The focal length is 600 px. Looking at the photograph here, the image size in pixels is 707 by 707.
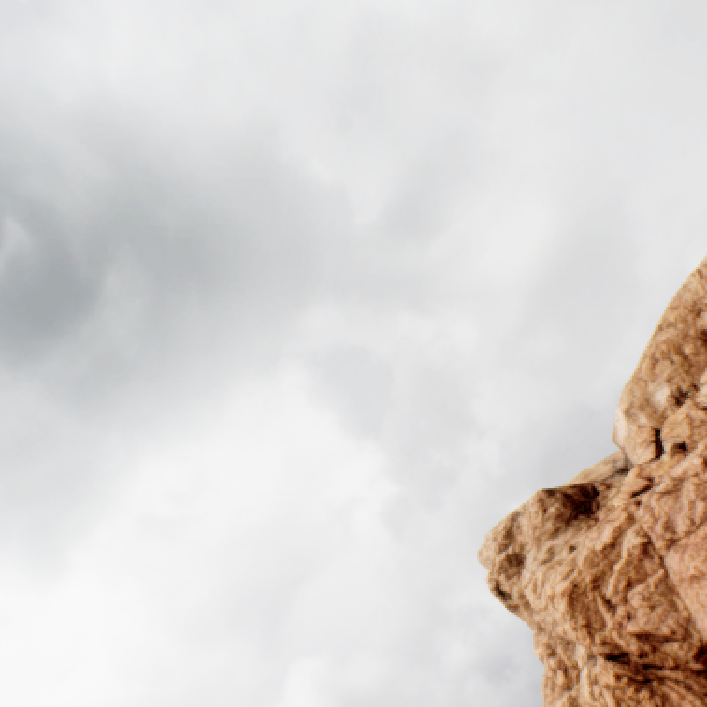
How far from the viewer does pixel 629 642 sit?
23.9m

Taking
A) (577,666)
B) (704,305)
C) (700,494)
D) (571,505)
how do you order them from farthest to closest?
(571,505) > (704,305) > (577,666) > (700,494)

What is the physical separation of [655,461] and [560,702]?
13.8m

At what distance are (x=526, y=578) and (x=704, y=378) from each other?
1616 cm

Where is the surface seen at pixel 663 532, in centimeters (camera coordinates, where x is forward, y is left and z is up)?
(2484, -1361, -779)

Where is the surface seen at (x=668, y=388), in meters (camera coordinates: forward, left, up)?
(35.12, -19.06, -2.29)

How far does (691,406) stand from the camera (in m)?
33.3

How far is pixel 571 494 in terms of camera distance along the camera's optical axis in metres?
38.9

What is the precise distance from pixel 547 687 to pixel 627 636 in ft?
31.3

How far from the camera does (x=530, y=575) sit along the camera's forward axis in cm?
3696

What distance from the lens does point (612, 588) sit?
25.0m

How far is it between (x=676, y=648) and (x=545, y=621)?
10676 millimetres

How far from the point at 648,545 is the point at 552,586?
7972 millimetres

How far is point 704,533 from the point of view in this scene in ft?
75.9

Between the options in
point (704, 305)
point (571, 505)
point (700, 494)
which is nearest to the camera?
point (700, 494)

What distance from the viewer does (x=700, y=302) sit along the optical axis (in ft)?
115

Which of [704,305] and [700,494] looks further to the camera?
[704,305]

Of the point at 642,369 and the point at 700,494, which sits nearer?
the point at 700,494

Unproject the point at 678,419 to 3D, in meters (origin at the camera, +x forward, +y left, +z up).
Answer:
(33.61, -18.88, -4.00)

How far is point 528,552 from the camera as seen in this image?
38657mm

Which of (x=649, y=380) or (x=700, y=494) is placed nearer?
(x=700, y=494)

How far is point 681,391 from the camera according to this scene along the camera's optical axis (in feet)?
113

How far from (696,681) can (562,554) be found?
12117 mm
